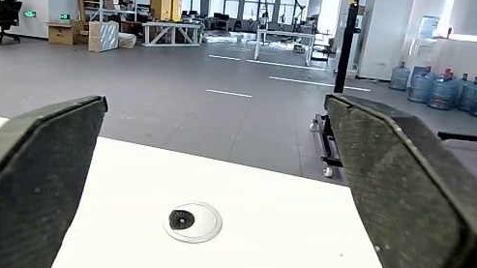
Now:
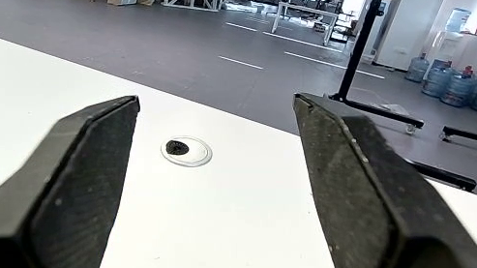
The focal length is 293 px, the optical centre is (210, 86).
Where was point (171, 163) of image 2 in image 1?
[177, 240]
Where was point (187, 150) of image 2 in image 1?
[193, 220]
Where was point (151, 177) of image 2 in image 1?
[157, 267]
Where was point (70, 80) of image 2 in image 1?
hidden
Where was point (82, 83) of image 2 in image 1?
hidden
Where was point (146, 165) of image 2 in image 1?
[150, 251]
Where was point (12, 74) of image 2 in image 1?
out of view
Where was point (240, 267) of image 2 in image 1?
out of view
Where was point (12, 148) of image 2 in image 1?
out of view
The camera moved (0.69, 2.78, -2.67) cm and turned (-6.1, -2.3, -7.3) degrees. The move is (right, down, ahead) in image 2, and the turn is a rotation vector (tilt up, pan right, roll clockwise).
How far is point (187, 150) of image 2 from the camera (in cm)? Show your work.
Same point in image 1: (193, 220)
Lens distortion: small
Corrected for the turn = (193, 220) rotated by (6.1, 2.3, 7.3) degrees = (191, 181)
Disparity in y = 181 - 150 = 31 px
Pixels from centre = 181 - 86 = 95 px
Depth = (focal length * move down - pixels from centre * move ahead) / disparity = (293 * 2.78 - 95 * (-2.67)) / 31 = (814.54 - (-253.65)) / 31 = 1068.19 / 31 = 34.5 cm
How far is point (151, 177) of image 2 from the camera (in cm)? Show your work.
Same point in image 1: (157, 267)
Lens distortion: small
Corrected for the turn = (157, 267) rotated by (6.1, 2.3, 7.3) degrees = (152, 219)
Disparity in y = 219 - 177 = 42 px
Pixels from centre = 219 - 86 = 133 px
Depth = (focal length * move down - pixels from centre * move ahead) / disparity = (293 * 2.78 - 133 * (-2.67)) / 42 = (814.54 - (-355.11)) / 42 = 1169.65 / 42 = 27.8 cm
